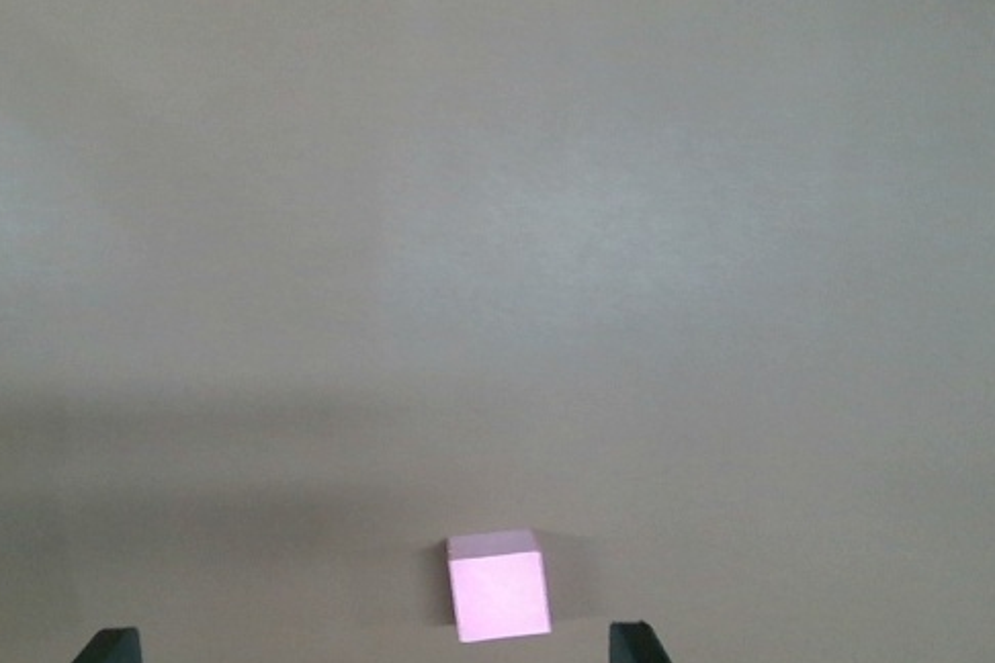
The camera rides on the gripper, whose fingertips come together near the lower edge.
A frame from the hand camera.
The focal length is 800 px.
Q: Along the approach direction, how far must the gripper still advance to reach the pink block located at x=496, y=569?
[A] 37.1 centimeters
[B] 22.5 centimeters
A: [A]
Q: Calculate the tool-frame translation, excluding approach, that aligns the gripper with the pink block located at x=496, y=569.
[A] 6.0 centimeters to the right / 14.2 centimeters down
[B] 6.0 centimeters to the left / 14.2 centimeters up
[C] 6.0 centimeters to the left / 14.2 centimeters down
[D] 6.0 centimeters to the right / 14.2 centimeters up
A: [A]
